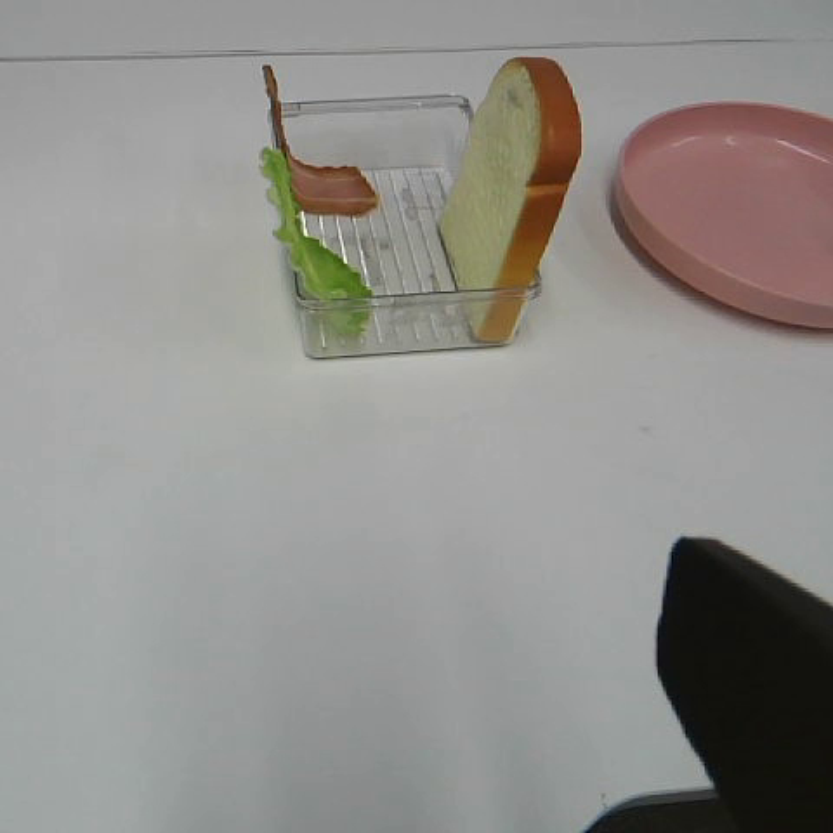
How far do the arm's fingertips sit from the lettuce leaf at (302, 261) (m)? Round it.
=> 0.37 metres
